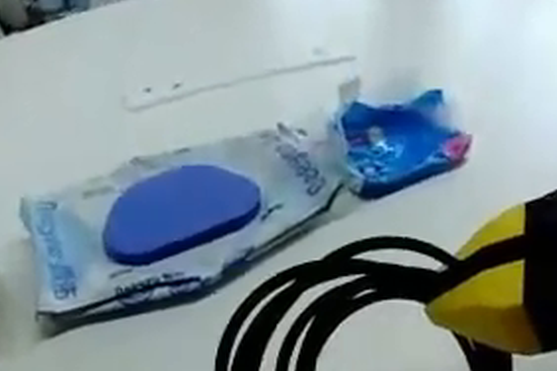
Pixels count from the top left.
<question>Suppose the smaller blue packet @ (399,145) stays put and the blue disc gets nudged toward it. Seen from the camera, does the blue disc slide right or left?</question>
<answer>Right</answer>
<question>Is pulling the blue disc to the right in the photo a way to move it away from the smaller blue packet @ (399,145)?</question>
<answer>No</answer>
